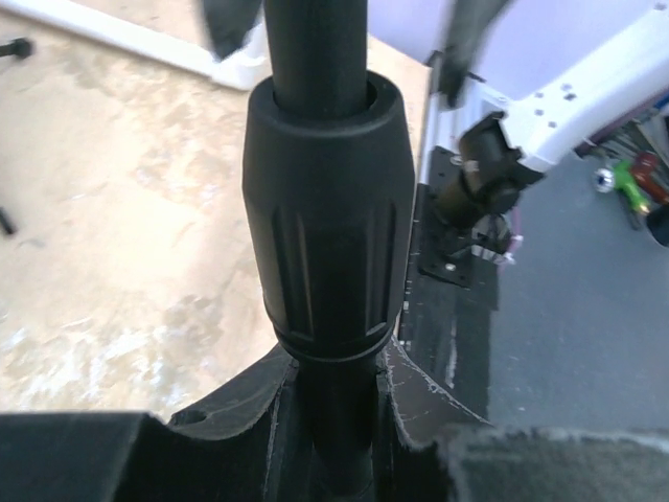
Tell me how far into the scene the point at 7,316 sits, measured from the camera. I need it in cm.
35.1 centimeters
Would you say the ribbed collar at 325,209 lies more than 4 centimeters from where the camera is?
yep
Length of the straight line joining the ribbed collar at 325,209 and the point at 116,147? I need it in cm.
43.9 centimeters
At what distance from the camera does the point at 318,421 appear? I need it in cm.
10.4 centimeters
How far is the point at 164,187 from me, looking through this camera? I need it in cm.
44.3 centimeters
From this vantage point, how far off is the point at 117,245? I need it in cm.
40.3 centimeters
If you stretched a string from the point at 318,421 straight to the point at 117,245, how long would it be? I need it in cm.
35.3 centimeters
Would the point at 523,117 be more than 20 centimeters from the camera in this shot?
yep
